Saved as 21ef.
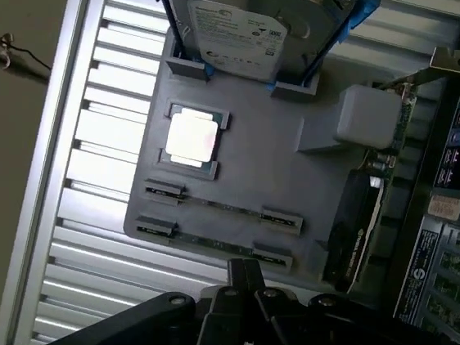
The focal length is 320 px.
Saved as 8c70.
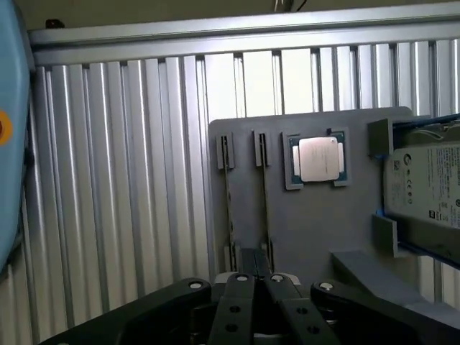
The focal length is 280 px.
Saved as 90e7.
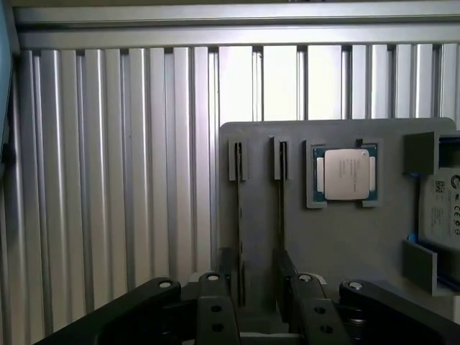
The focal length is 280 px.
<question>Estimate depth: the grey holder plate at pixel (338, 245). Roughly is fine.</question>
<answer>25 cm</answer>
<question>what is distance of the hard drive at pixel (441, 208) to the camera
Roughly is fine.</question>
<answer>22 cm</answer>
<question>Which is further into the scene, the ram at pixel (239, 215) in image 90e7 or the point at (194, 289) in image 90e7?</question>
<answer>the ram at pixel (239, 215) in image 90e7</answer>
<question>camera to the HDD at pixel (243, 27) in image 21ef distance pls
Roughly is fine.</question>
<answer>20 cm</answer>
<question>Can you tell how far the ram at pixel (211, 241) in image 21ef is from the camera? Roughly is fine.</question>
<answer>31 cm</answer>
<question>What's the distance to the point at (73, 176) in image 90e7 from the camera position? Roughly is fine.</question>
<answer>26 cm</answer>
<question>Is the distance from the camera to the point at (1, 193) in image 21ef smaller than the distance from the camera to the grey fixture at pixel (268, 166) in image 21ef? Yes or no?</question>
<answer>no</answer>
